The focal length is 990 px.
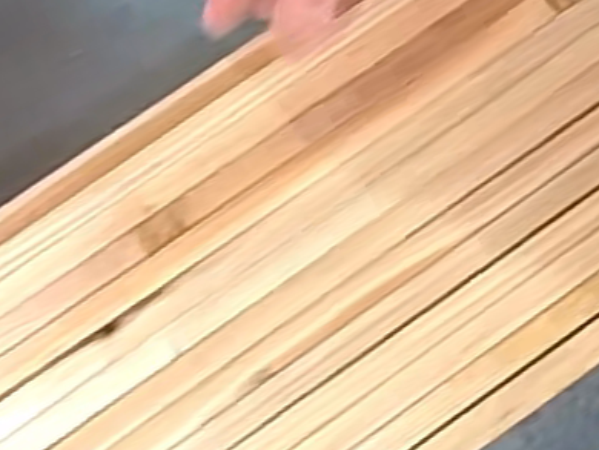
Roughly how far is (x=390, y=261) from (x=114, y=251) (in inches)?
5.75

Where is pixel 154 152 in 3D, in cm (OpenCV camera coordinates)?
(-7.6, -3.9, 54.5)

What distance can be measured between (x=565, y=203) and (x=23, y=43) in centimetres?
34.7

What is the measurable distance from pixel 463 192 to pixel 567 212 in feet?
0.184

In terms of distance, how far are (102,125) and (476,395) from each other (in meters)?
0.282

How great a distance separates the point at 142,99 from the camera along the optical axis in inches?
24.18

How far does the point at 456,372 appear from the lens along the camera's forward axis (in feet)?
1.627

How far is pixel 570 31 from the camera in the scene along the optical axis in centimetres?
52.7

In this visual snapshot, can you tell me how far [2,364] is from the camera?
0.537 m

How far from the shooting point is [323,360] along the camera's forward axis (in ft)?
1.673

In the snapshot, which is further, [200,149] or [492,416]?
[200,149]

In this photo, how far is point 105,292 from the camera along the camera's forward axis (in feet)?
1.755

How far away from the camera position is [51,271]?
0.543 m

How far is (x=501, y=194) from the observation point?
514 millimetres

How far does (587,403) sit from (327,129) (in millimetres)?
206

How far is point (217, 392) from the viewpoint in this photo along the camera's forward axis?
51.6 centimetres

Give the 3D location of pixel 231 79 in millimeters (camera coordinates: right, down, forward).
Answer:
(-36, -79, 546)

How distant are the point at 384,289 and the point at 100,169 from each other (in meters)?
0.166

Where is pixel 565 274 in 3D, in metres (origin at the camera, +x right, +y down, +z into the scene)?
(0.137, 0.025, 0.498)
